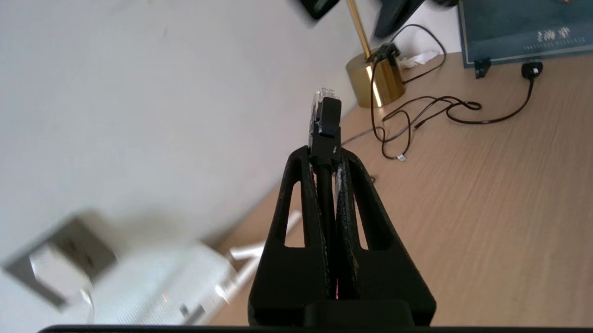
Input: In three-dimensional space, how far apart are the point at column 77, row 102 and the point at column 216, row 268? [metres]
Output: I get 0.284 meters.
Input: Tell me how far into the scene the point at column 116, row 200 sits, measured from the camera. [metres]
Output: It's 0.414 meters away.
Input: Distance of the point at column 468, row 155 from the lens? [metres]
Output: About 0.451 meters.
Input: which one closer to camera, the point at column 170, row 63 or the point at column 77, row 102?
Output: The closer one is the point at column 77, row 102.
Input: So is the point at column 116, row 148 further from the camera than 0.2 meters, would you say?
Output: yes
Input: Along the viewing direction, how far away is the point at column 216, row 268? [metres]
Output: Close to 0.427 meters.
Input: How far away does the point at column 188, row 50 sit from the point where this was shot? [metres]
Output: The point at column 188, row 50 sits about 0.467 meters away.
